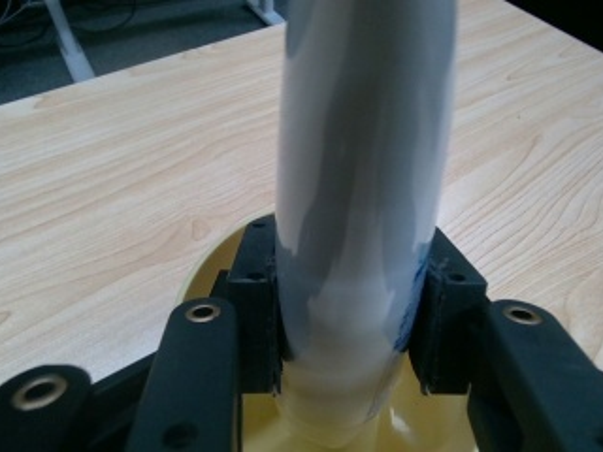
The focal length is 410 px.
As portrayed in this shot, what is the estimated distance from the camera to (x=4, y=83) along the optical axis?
1.29m

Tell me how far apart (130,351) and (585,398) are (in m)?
0.19

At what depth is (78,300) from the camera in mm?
212

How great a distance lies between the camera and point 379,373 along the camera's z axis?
0.278 feet

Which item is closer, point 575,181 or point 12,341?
point 12,341

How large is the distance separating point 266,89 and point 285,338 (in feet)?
0.91

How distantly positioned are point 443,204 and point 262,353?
21.5 centimetres

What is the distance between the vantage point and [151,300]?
0.21 metres

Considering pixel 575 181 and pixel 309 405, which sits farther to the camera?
pixel 575 181

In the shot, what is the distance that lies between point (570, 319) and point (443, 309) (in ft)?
0.62

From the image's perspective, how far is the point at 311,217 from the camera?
0.07m

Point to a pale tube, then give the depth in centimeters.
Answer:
(364, 189), 6.0 centimeters

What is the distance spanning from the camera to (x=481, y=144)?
0.998ft

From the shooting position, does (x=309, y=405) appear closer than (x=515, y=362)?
No

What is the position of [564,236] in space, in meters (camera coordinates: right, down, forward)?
(0.166, 0.007, 0.258)

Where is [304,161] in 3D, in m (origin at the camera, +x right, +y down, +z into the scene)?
(0.000, -0.010, 0.060)

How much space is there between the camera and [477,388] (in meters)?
0.08

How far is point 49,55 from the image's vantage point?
1.39 meters
